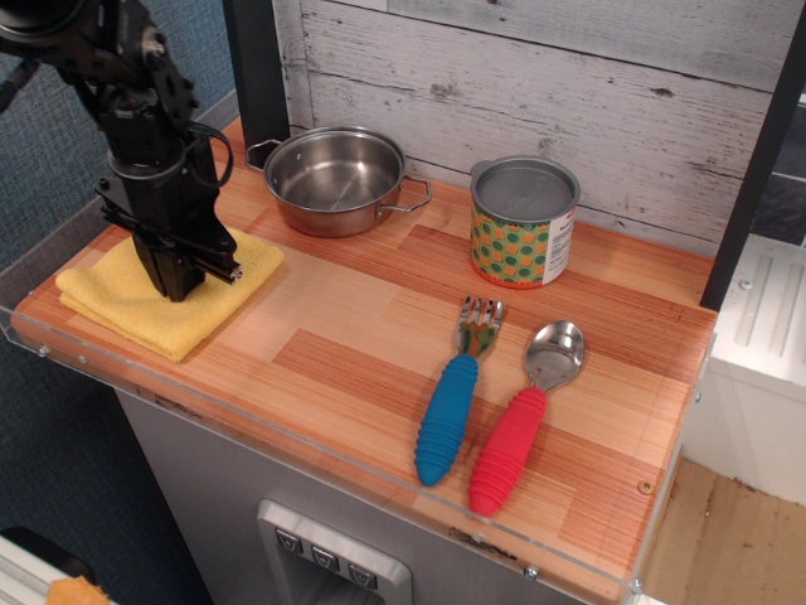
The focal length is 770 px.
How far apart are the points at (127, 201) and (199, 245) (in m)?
0.058
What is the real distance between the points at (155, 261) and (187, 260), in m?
0.029
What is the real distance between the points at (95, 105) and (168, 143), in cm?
4.0
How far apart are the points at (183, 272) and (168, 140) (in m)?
0.086
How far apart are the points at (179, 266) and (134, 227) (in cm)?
3.8
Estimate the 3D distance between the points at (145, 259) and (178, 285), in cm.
2.5
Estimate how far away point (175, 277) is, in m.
0.465
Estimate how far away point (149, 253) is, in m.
0.464
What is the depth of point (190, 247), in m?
0.454
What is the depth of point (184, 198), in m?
0.438
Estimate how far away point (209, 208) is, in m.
0.452
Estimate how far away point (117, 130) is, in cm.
38.9
